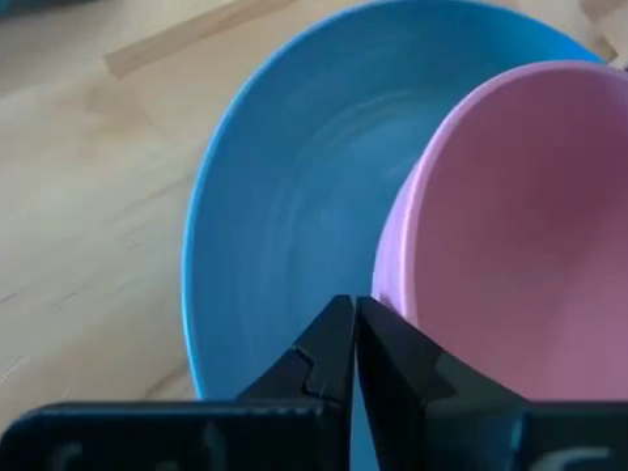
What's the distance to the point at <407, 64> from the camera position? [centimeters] 21.2 cm
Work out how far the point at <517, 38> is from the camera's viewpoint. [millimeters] 208 mm
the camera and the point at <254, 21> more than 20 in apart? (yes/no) no
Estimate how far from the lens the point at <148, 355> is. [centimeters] 17.0 cm
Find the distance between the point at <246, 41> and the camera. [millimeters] 223 mm
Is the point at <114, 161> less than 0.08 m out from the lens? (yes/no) no
